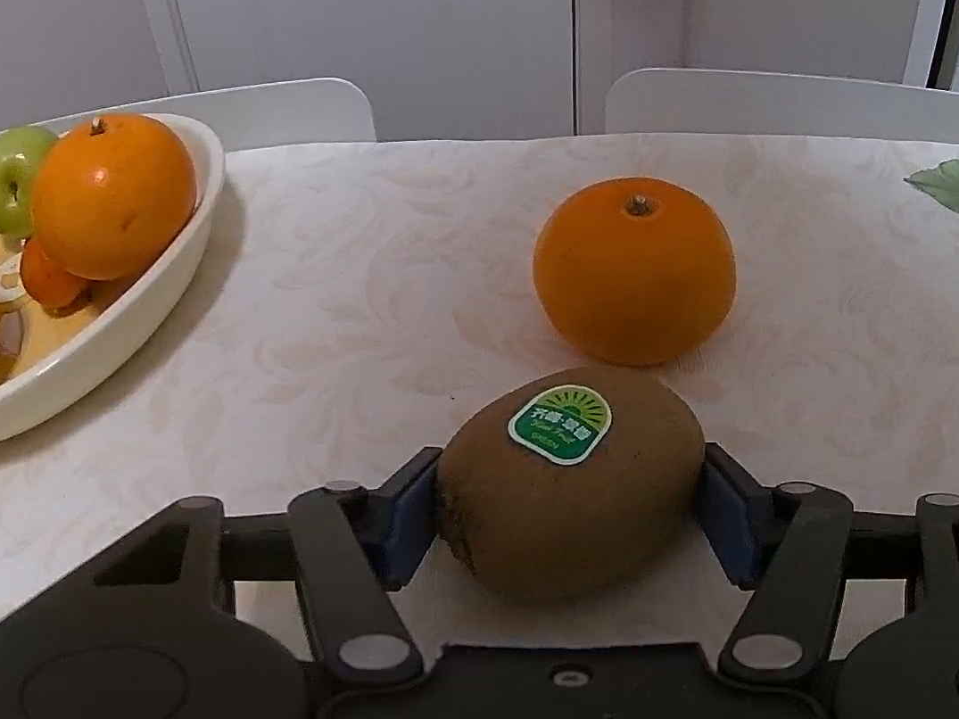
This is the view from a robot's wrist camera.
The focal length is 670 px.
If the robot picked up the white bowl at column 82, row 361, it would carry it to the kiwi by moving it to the right in the frame.
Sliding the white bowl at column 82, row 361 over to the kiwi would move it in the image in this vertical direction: down.
